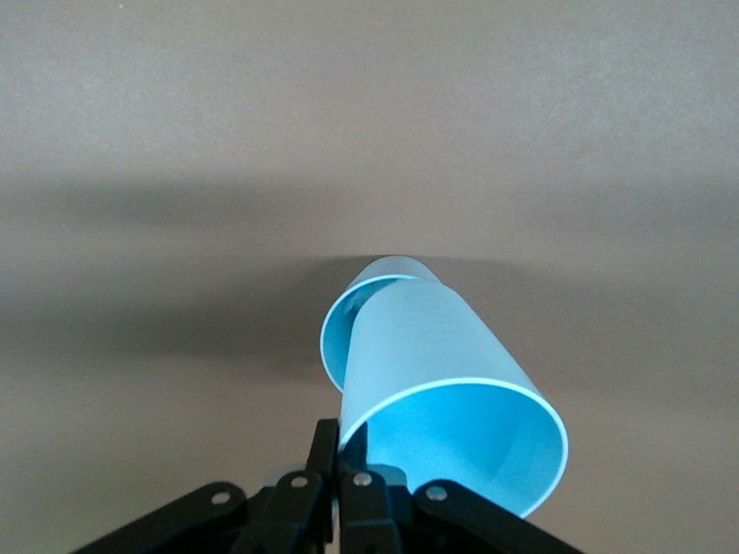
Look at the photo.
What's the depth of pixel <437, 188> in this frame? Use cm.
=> About 28.0 centimeters
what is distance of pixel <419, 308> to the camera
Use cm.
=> About 17.4 centimeters
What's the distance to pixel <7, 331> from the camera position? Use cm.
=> About 32.2 centimeters
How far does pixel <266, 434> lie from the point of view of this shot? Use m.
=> About 0.336 meters
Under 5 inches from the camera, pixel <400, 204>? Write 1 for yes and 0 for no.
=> 0
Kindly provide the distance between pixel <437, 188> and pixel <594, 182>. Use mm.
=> About 97 millimeters
